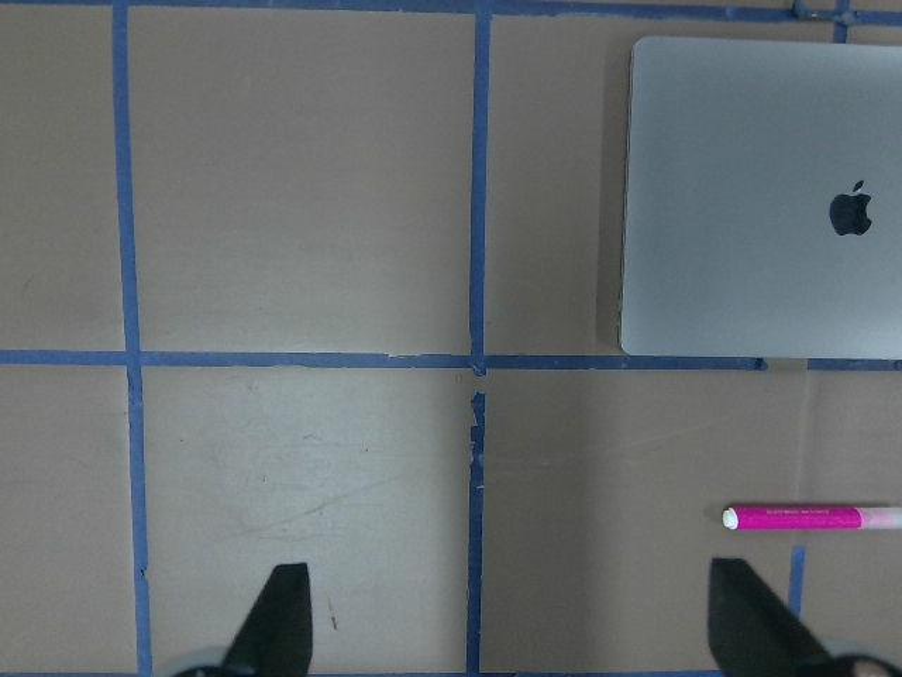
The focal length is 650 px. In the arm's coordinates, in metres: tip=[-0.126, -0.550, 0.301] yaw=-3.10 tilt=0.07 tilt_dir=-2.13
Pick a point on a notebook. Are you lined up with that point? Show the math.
Notebook: at (761, 196)
Where the gripper would land: (460, 399)
Gap right in the picture ≈ 0.209 m
Gap up in the picture ≈ 0.134 m
Picture right, in the arm's axes = (cos(yaw), sin(yaw)) = (cos(-3.10), sin(-3.10)) = (-0.999, -0.042)
Picture up, in the arm's axes = (-sin(yaw), cos(yaw)) = (0.042, -0.999)
Move = gap right × picture right + gap up × picture up = 0.209 × (-0.999, -0.042) + 0.134 × (0.042, -0.999) = (-0.203, -0.143) m
Target = tip + move = (-0.126, -0.550) + (-0.203, -0.143) = (-0.329, -0.693) m
Distance to move = √((-0.203)² + (-0.143)²) = 0.248 m
Lined up (within 0.02 m)? 0.248 ≥ 0.02, so no
